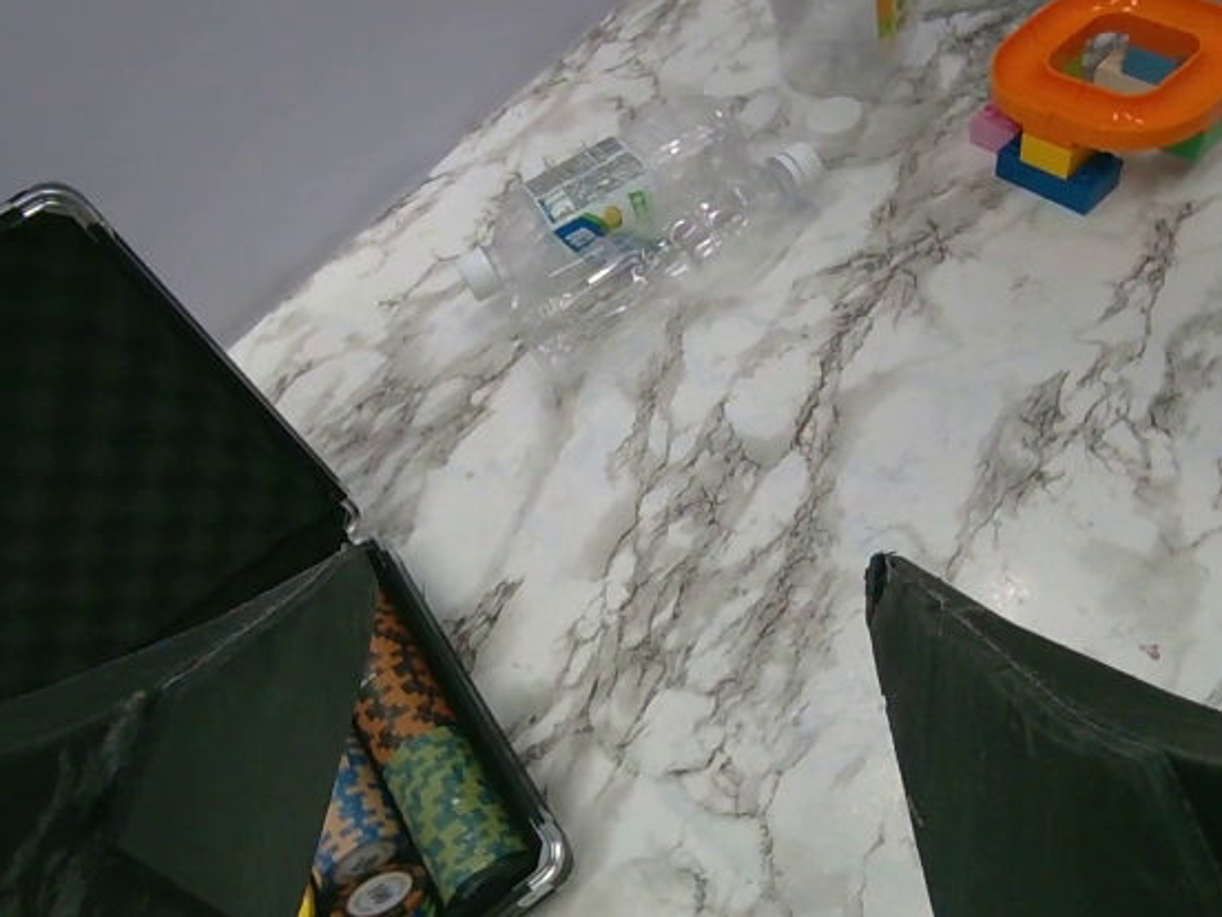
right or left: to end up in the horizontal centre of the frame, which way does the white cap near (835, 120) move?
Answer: Left.
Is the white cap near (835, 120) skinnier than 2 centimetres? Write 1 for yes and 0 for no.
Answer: 0
